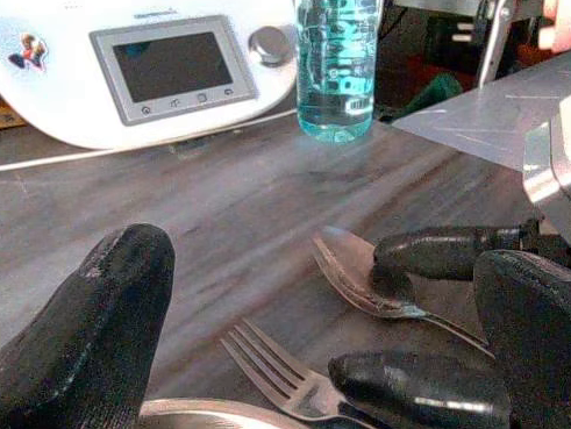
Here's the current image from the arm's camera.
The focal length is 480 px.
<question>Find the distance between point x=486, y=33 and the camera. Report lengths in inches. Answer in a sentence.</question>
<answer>In this image, the depth of point x=486, y=33 is roughly 22.7 in.</answer>
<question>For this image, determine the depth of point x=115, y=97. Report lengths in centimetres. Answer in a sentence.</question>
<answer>Point x=115, y=97 appears at a camera distance of 38.4 cm.</answer>
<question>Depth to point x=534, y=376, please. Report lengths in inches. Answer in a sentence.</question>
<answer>The distance from the camera to point x=534, y=376 is 3.1 in.</answer>
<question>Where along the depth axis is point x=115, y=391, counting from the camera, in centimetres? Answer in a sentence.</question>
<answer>The depth of point x=115, y=391 is 7.0 cm.</answer>
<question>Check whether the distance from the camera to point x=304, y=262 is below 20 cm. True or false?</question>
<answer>False.</answer>
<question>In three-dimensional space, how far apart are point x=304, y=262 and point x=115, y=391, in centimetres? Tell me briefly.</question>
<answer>Straight-line distance, point x=304, y=262 to point x=115, y=391: 21.6 cm.</answer>
